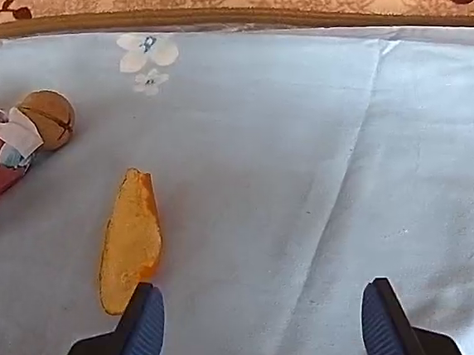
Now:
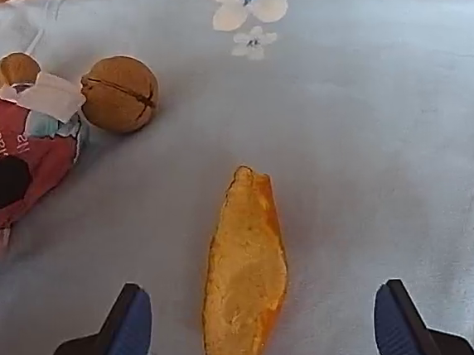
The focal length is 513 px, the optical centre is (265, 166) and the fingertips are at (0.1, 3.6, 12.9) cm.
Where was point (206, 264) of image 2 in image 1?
[104, 239]
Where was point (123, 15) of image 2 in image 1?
[49, 59]
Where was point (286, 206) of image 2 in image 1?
[162, 196]
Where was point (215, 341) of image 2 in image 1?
[107, 289]
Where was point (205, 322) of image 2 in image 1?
[101, 279]
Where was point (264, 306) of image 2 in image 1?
[143, 264]
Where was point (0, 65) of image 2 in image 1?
out of view
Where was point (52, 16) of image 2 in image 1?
out of view
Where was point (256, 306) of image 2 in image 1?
[137, 265]
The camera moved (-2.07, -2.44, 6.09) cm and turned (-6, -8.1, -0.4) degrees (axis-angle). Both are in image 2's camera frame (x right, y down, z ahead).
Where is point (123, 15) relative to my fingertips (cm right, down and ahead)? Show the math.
Match in image 1: (49, 59)
Lens distortion: too large to triangulate
Depth by eye: about 28.7 cm
Right of the camera: about -8.5 cm
Down from the camera: about -9.0 cm
From the fingertips = (right, down, depth) - fingertips = (-8.5, -9.0, 28.7) - (0.1, 3.6, 12.9) = (-8.6, -12.6, 15.8) cm
Between the fingers? no
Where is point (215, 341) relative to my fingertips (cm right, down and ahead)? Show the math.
Match in image 1: (107, 289)
Lens distortion: significant, but it mostly cancels in the depth
With the camera's turn undone = (107, 289) rotated by (6, 8.1, 0.4) degrees = (185, 230)
Shift in y = 230 - 341 = -111 px
Pixels from centre = 230 - 166 = 64 px
Depth = (focal length * move down - pixels from centre * move ahead) / shift = (513 * (-2.44) - 64 * 6.09) / (-111) = (-1251.72 - 389.76) / (-111) = -1641.48 / (-111) = 14.8 cm
Right of the camera: about -1.5 cm
Down from the camera: about 5.3 cm
From the fingertips = (right, down, depth) - fingertips = (-1.5, 5.3, 14.8) - (0.1, 3.6, 12.9) = (-1.6, 1.7, 1.9) cm
Between the fingers? no
